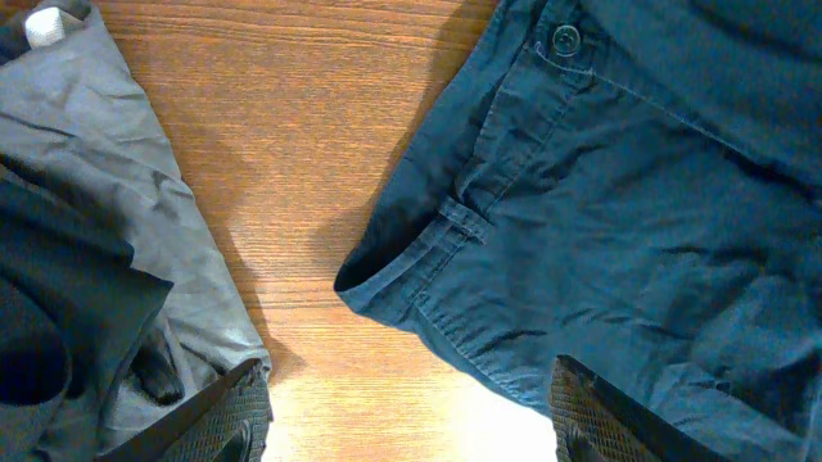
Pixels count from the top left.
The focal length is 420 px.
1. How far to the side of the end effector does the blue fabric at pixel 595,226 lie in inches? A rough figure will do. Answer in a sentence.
The TCP must translate sideways to align with the blue fabric at pixel 595,226, by 5 inches right.
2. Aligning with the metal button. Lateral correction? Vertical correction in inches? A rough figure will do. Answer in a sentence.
To face the metal button head-on, the hand should translate 3 inches right and 3 inches up.
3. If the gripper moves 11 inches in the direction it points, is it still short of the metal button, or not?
No
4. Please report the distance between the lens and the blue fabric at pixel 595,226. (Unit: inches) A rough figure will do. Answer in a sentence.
The distance from the camera to the blue fabric at pixel 595,226 is 10 inches.
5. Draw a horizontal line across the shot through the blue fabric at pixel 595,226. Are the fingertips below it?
Yes.
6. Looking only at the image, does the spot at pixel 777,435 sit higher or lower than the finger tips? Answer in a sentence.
In the image, the spot at pixel 777,435 appears lower than the finger tips.
